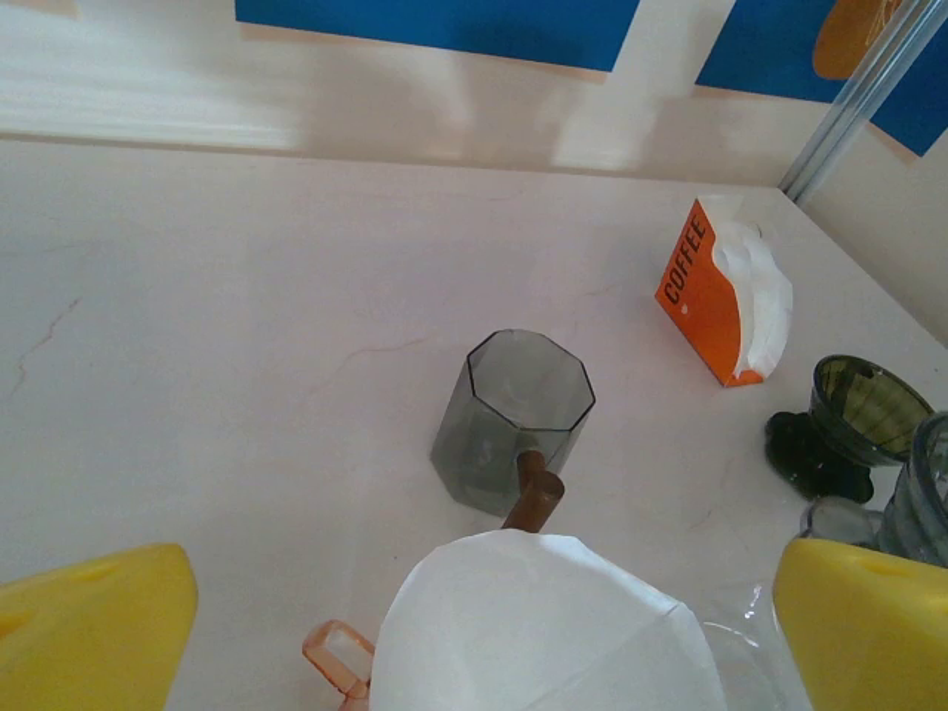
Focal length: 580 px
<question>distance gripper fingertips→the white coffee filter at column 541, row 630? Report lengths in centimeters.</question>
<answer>Distance from the fingertips to the white coffee filter at column 541, row 630: 11 centimetres.</answer>
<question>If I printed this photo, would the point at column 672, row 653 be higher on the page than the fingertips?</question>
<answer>No.</answer>
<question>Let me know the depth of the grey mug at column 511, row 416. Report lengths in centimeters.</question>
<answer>The grey mug at column 511, row 416 has a depth from the camera of 36 centimetres.</answer>
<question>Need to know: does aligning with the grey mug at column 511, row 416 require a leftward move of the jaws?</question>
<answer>no</answer>
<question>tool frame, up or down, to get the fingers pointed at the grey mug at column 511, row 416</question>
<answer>To aim directly at the grey mug at column 511, row 416, the end effector must shift, in its own frame, down.</answer>
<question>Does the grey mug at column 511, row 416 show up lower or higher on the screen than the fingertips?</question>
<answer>The grey mug at column 511, row 416 is higher in the image.</answer>
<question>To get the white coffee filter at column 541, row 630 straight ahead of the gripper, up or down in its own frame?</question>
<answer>For pointing at the white coffee filter at column 541, row 630, the required vertical shift in the end effector's frame is down.</answer>
